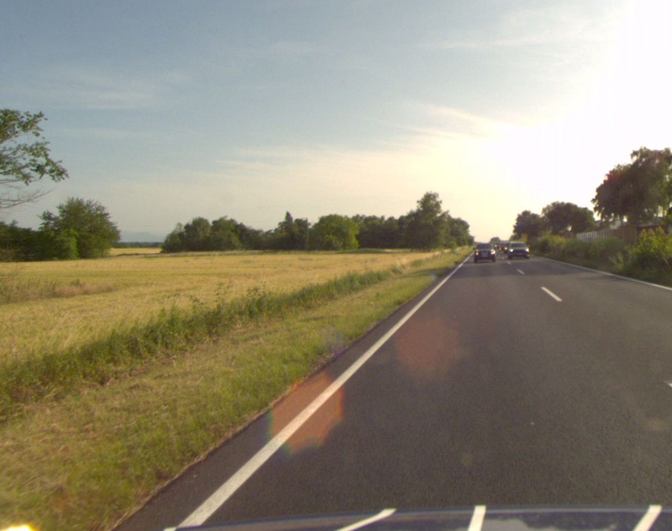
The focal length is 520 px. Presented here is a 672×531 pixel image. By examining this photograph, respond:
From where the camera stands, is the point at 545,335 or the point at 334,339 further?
the point at 334,339

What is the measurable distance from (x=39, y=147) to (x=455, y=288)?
24.5 m

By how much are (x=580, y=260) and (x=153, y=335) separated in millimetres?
27680

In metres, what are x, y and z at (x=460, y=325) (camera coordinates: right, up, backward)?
(2.61, -1.24, -10.25)

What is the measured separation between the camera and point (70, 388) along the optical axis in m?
9.50

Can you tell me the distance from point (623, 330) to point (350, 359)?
4.88m

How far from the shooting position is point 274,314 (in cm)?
1778

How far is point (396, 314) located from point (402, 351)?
477 centimetres

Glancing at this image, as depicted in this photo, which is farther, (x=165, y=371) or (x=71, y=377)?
(x=165, y=371)

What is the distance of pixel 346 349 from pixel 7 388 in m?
4.65

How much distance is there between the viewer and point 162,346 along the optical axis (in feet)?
40.7

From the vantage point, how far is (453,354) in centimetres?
766

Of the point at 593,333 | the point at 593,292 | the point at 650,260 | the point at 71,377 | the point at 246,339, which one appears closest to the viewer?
the point at 593,333

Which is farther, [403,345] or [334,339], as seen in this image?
[334,339]

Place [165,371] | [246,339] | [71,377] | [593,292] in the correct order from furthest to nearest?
[593,292], [246,339], [165,371], [71,377]

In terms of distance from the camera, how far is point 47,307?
910 inches

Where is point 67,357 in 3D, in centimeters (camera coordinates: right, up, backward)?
(-410, -149, -1018)

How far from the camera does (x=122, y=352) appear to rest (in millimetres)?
11351

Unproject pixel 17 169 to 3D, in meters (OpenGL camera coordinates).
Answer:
(-15.33, 5.03, -32.20)

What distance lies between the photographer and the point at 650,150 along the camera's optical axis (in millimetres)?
66777

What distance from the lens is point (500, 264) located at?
116 ft

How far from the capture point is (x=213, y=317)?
14616 mm

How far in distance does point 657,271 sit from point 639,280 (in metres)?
0.91
